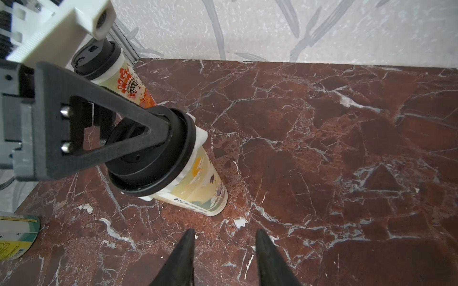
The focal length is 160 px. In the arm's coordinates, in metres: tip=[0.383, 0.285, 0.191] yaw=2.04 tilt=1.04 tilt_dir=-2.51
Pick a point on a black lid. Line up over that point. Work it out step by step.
Black lid: pixel (96, 57)
Spot straight below the gripper: (256, 246)
Error right in the picture: about -0.220 m
Error up in the picture: about 0.246 m
Picture right, in the arm's axes = (cos(yaw), sin(yaw)) = (cos(2.04), sin(2.04)) = (-0.452, 0.892)
Picture up, in the arm's axes = (-sin(yaw), cos(yaw)) = (-0.892, -0.452)
Move = error right * picture right + error up * picture up = -0.220 * (-0.452, 0.892) + 0.246 * (-0.892, -0.452) = (-0.120, -0.307) m
Target = tip + move = (0.383, 0.285) + (-0.120, -0.307) = (0.263, -0.022) m
Distance to move = sqrt((-0.120)^2 + (-0.307)^2) = 0.330 m
Lined up to begin with (within 0.02 m)? 0.330 >= 0.02, so no
